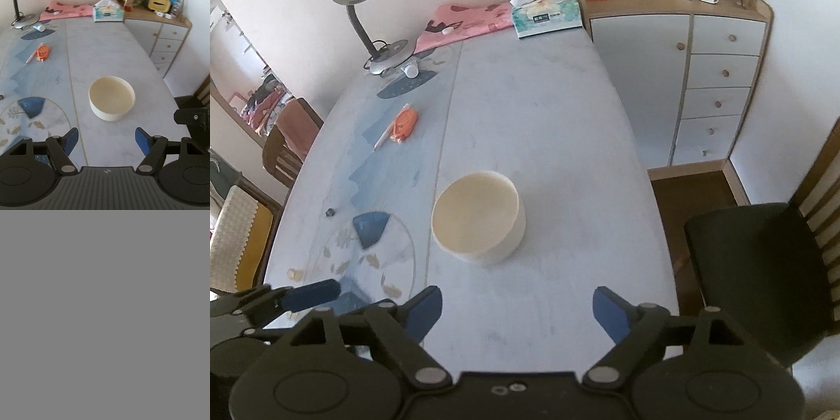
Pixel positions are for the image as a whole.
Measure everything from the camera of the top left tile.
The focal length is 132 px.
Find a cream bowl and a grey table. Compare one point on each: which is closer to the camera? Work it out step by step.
Cream bowl: at (112, 100), depth ≈ 36.3 cm
Grey table: at (101, 51), depth ≈ 48.6 cm
Comparison: 36.3 < 48.6
Answer: cream bowl
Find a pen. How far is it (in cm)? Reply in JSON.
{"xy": [31, 56], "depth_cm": 42.9}
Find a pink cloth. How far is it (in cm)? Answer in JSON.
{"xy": [67, 10], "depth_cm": 70.5}
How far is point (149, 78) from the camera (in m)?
0.430
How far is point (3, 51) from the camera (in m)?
0.456
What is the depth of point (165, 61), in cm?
110.6
